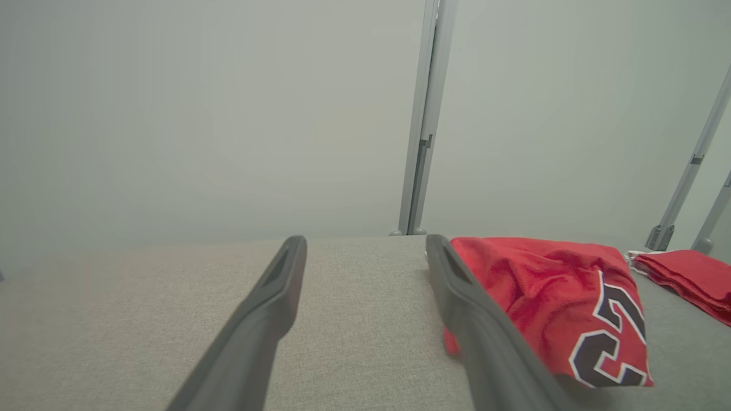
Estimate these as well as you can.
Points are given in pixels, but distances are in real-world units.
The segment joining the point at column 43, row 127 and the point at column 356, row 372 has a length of twenty-nine inches.
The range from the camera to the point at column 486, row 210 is thirty-five inches.
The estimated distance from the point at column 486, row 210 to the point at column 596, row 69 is eighteen inches.
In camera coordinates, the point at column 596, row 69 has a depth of thirty-one inches.
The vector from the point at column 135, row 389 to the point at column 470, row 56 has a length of thirty-two inches.
